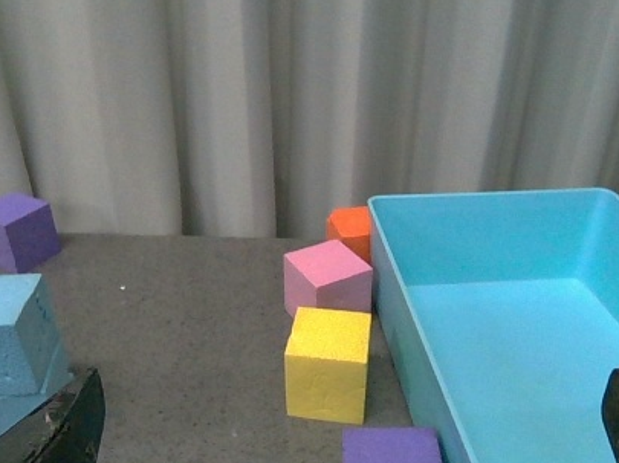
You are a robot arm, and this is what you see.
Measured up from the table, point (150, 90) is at 0.170 metres.
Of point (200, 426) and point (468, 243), point (468, 243) is higher.
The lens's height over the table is 0.346 metres.
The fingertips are 0.276 metres off the table.
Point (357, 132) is 0.119 metres above the table.
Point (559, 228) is 0.058 metres above the table.
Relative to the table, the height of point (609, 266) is 0.039 metres.
